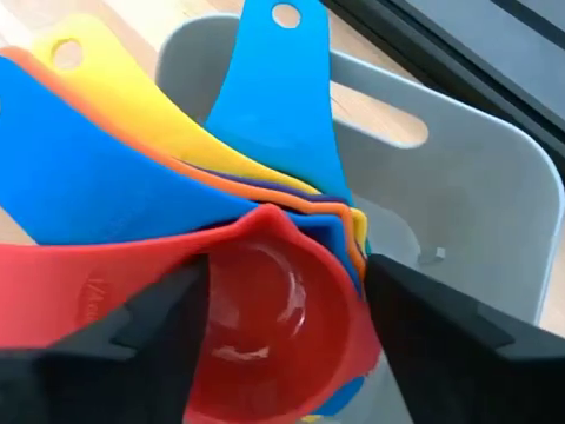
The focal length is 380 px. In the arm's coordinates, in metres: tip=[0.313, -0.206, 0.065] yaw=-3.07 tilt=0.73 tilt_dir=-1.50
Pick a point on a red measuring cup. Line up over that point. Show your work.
Red measuring cup: at (258, 309)
Spot straight below the gripper: (292, 276)
Error right in the image ≈ -0.010 m
Error up in the image ≈ -0.008 m
Image right, in the arm's axes = (cos(yaw), sin(yaw)) = (cos(-3.07), sin(-3.07)) = (-0.997, -0.072)
Image up, in the arm's axes = (-sin(yaw), cos(yaw)) = (0.072, -0.997)
Move = error right · image right + error up · image up = -0.010 · (-0.997, -0.072) + (-0.008) · (0.072, -0.997) = (0.009, 0.009) m
Goal = tip + move = (0.313, -0.206) + (0.009, 0.009) = (0.322, -0.197) m
Length of the move = √(0.009² + 0.009²) = 0.013 m
Lined up before moving (within 0.02 m)? 0.013 < 0.02, so yes
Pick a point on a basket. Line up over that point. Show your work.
Basket: at (470, 165)
Spot straight below the gripper: (292, 276)
Error right in the image ≈ 0.066 m
Error up in the image ≈ 0.042 m
Image right, in the arm's axes = (cos(yaw), sin(yaw)) = (cos(-3.07), sin(-3.07)) = (-0.997, -0.072)
Image up, in the arm's axes = (-sin(yaw), cos(yaw)) = (0.072, -0.997)
Move = error right · image right + error up · image up = 0.066 · (-0.997, -0.072) + 0.042 · (0.072, -0.997) = (-0.063, -0.047) m
Goal = tip + move = (0.313, -0.206) + (-0.063, -0.047) = (0.250, -0.253) m
Length of the move = √((-0.063)² + (-0.047)²) = 0.079 m
Lined up before moving (within 0.02 m)? 0.079 ≥ 0.02, so no
